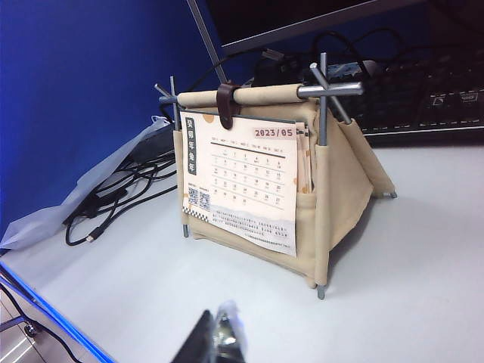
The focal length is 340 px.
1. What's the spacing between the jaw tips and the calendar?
The separation between the fingertips and the calendar measures 21.9 cm.
